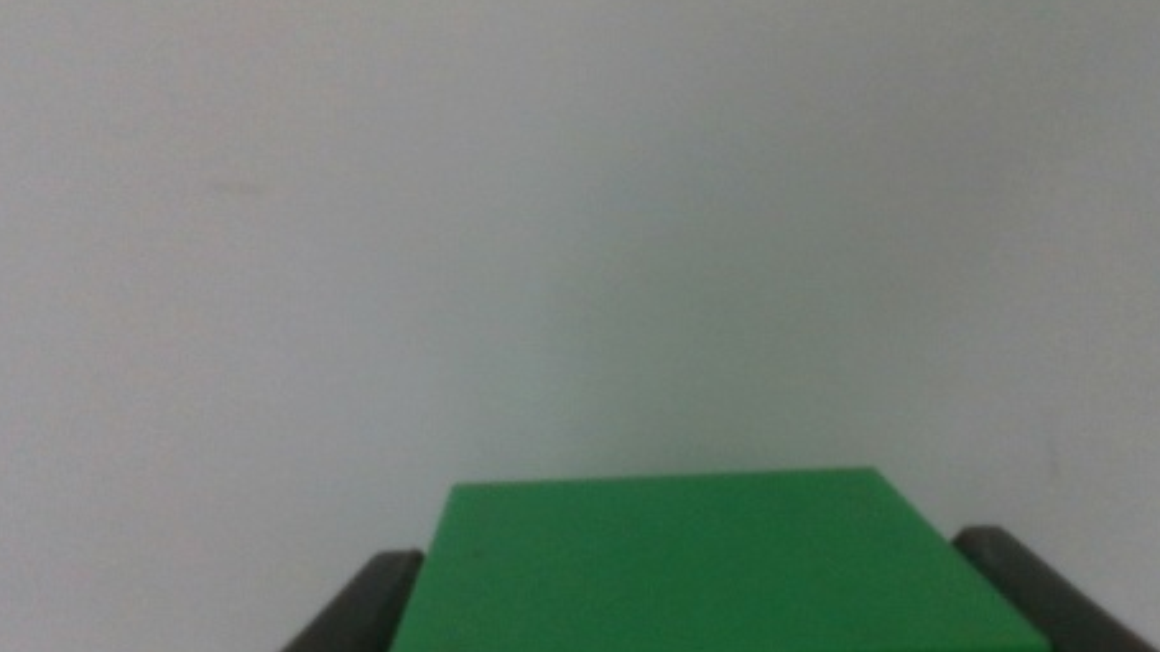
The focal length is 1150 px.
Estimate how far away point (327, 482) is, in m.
0.148
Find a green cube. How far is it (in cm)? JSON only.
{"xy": [704, 637], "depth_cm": 9.5}
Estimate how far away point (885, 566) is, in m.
0.113
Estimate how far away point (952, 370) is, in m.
0.154
